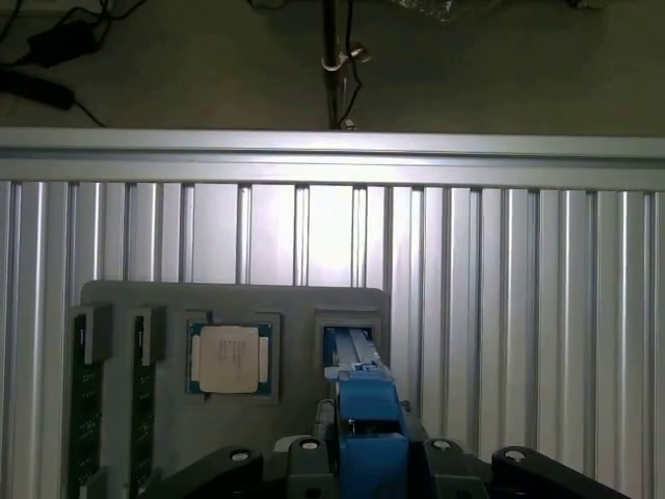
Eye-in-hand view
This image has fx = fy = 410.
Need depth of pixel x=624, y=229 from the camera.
Around 281 millimeters.
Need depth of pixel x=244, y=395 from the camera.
Around 264 millimeters.
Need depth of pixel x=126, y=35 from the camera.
Around 1137 millimeters.
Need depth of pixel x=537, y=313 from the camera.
Around 278 millimeters.
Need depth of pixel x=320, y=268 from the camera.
Around 279 millimeters.
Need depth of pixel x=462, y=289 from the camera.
Around 279 millimeters.
